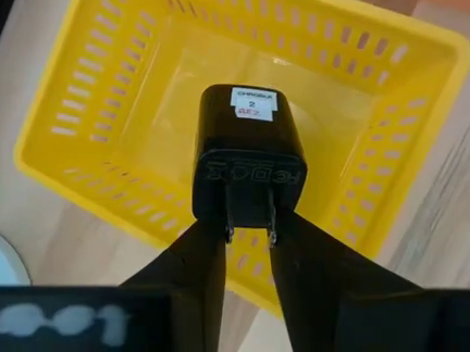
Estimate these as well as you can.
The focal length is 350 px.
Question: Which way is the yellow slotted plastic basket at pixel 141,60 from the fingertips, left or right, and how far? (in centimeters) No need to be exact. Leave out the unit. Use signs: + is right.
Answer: -5

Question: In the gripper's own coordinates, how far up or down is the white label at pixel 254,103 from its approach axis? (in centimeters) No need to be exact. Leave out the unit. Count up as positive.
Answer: 3

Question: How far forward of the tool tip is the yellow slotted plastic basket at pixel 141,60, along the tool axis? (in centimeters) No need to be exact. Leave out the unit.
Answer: 10

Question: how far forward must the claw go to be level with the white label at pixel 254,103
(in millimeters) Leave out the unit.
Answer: 13

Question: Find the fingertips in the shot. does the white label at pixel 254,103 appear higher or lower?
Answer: higher

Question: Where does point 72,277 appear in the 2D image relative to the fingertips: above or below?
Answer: below

